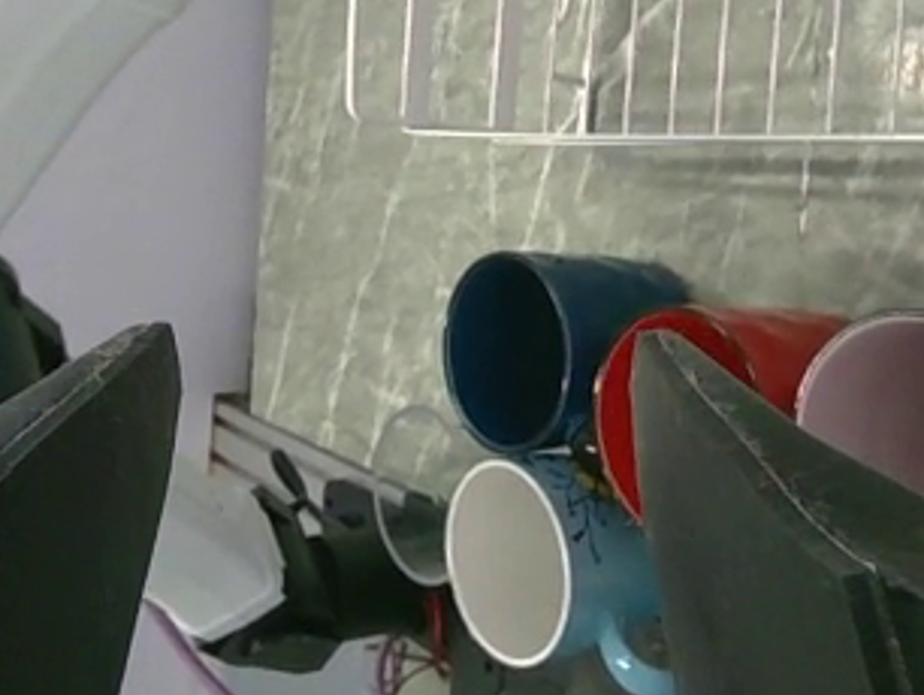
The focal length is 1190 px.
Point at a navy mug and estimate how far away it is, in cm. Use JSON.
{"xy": [508, 349], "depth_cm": 56.8}
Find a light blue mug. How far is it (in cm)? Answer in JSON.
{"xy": [548, 557], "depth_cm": 48.8}
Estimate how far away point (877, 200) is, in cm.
46.9
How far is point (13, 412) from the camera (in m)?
0.109
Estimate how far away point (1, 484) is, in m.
0.093
